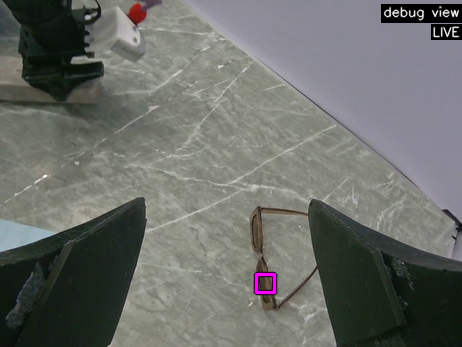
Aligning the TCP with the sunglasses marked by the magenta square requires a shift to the right.
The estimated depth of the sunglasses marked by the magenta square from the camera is 0.40 m.
